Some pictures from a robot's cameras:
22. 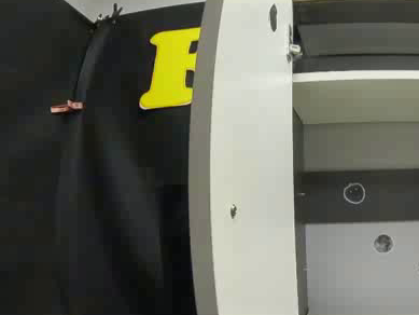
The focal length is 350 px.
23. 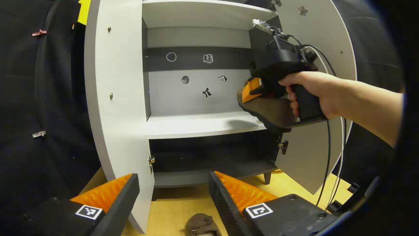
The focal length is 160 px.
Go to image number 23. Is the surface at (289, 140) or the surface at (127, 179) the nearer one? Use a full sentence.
Depth-wise, of the surface at (289, 140) and the surface at (127, 179), the nearer is the surface at (127, 179).

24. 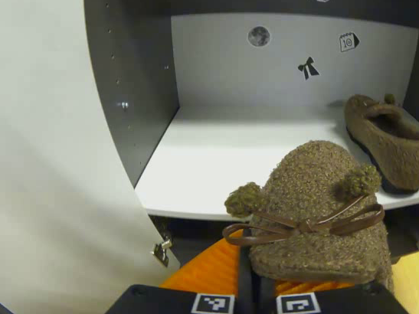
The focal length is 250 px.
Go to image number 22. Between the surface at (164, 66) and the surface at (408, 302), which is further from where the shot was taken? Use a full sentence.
Measured from the camera, the farther of the surface at (408, 302) and the surface at (164, 66) is the surface at (164, 66).

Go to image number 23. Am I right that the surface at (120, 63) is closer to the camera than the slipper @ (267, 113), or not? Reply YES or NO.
YES

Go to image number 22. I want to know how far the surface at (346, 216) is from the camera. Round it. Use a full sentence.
Judging by eye, the surface at (346, 216) is 64 centimeters from the camera.

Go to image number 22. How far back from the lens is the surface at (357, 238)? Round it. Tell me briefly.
The depth of the surface at (357, 238) is 63 centimeters.

